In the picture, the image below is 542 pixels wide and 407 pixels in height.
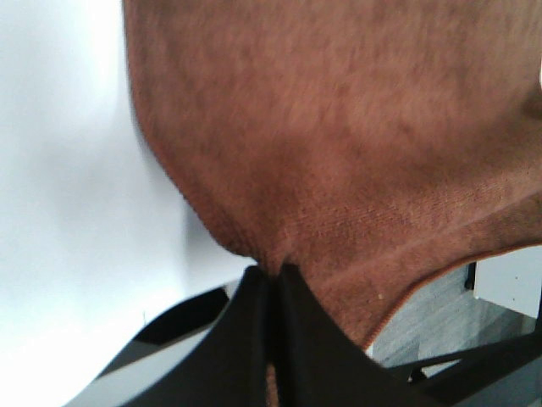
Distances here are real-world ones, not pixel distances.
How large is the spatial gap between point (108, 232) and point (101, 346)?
0.143 ft

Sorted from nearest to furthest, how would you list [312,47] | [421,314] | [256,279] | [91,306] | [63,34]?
[256,279]
[63,34]
[91,306]
[312,47]
[421,314]

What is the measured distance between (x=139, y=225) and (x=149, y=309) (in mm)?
36

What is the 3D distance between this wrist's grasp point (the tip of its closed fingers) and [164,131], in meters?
0.069

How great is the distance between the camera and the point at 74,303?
0.482 ft

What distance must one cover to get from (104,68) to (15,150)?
3.7 cm

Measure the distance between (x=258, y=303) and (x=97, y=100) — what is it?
0.089 meters

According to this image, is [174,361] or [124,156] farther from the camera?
[174,361]

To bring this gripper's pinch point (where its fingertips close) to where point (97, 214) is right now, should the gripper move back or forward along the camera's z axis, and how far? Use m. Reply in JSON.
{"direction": "forward", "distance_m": 0.025}

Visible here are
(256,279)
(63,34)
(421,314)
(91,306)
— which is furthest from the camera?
(421,314)

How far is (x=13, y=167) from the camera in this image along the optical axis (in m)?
0.127

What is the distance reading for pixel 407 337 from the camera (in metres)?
1.751

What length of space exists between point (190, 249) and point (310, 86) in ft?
0.282

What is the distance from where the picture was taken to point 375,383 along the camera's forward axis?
0.213ft

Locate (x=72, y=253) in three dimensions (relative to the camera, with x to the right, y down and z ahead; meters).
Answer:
(-0.067, 0.023, 0.143)

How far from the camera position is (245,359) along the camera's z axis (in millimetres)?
73

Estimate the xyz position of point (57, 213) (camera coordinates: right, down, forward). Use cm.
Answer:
(-6.9, 0.9, 13.8)

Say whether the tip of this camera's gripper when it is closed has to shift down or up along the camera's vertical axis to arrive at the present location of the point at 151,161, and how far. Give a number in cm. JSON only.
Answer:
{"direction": "up", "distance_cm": 4.0}

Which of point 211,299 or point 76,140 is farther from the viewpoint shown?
point 211,299

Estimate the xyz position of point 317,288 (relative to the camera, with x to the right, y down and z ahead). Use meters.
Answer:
(0.019, 0.041, 0.165)

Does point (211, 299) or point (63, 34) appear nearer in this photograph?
point (63, 34)

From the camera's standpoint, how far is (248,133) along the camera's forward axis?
164mm

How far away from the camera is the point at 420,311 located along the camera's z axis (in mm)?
1777

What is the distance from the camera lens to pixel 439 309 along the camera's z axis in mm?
1884

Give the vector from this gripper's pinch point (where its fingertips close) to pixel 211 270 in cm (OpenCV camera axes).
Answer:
(-2.5, 0.5, 6.1)

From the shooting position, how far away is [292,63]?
6.82 inches

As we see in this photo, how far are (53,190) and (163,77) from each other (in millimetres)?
52
